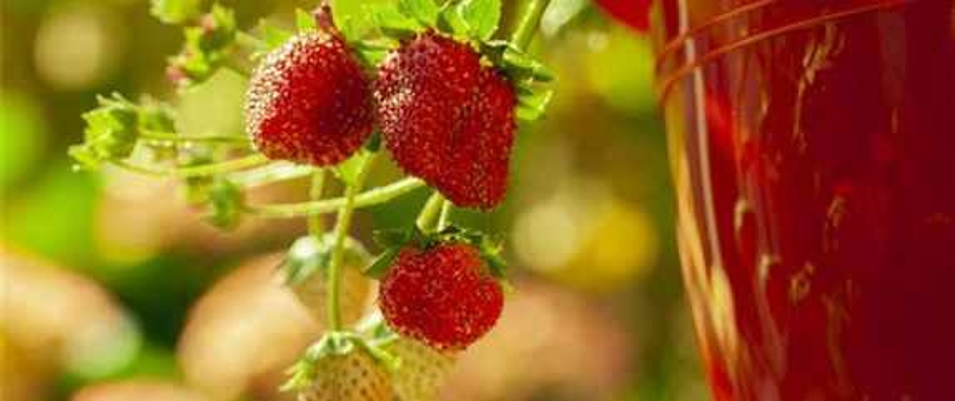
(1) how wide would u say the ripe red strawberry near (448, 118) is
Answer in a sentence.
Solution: The true width of the ripe red strawberry near (448, 118) is 25 mm.
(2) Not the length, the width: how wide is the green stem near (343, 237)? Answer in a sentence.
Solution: In reality, the green stem near (343, 237) is 2 mm wide.
